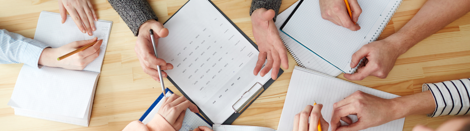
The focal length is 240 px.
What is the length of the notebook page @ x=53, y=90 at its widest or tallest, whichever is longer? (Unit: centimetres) About 19.5 cm.
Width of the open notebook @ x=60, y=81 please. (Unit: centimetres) About 18.5 cm.
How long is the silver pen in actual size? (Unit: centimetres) About 16.4 cm.
